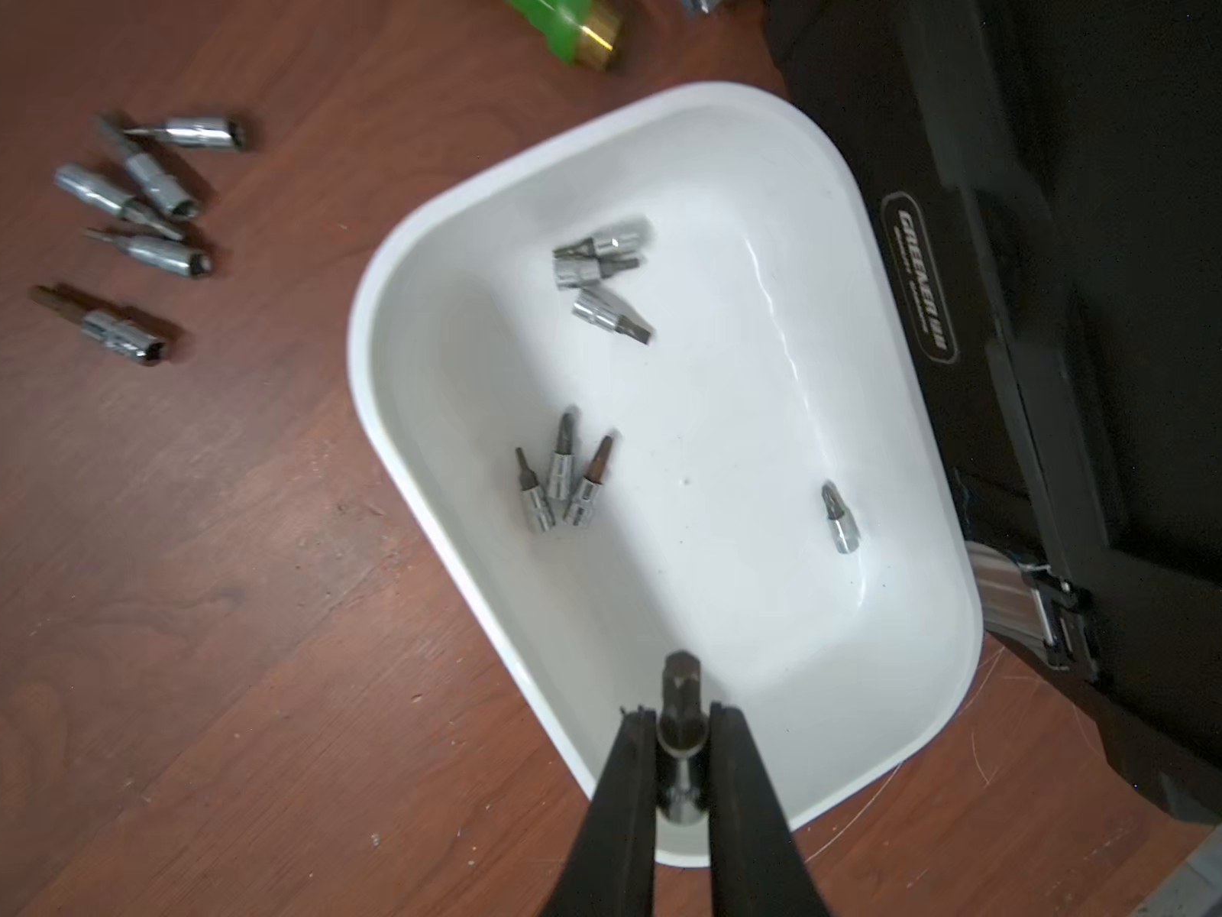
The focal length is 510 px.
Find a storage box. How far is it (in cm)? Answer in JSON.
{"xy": [370, 357], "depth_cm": 14.4}
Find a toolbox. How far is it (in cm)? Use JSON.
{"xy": [1206, 319], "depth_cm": 11.0}
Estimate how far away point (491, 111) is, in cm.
19.4
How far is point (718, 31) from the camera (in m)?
0.20
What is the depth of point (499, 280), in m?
0.20
